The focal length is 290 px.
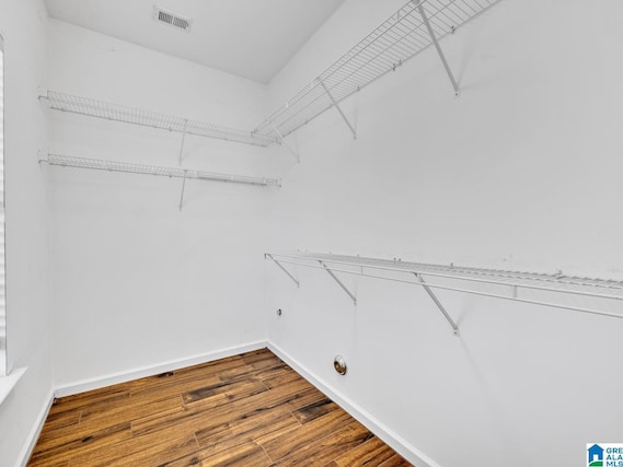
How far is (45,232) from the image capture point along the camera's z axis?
1.76 meters

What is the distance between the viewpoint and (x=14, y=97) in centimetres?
126

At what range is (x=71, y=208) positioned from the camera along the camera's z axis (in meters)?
1.95

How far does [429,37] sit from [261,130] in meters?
1.65

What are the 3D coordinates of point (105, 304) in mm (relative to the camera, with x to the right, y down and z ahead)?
(-1532, 527, 2067)

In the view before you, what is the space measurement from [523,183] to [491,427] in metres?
0.94

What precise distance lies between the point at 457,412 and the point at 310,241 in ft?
4.34

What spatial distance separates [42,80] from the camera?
1713mm

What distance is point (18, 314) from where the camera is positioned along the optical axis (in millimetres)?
1284

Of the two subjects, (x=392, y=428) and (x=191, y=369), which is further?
(x=191, y=369)

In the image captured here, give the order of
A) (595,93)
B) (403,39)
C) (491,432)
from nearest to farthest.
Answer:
(595,93), (491,432), (403,39)

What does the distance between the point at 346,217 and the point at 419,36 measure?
985mm

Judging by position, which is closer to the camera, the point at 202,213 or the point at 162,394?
the point at 162,394

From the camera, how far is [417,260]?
55.9 inches

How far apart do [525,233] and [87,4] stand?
275 centimetres

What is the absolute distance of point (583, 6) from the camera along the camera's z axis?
3.07 ft

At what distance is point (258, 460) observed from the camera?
1.44m

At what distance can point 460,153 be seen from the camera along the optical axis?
1255 millimetres

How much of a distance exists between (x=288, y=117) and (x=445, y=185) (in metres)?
1.51

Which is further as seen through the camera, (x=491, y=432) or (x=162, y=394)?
(x=162, y=394)

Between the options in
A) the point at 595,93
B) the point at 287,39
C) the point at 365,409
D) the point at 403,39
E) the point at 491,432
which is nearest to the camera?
the point at 595,93

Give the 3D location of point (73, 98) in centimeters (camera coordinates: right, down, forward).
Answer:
(-164, -93, 191)

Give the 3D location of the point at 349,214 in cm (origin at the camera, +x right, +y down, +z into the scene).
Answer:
(23, -12, 182)
